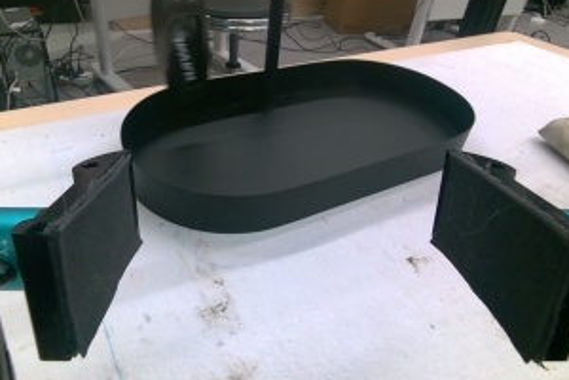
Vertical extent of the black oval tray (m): 0.03
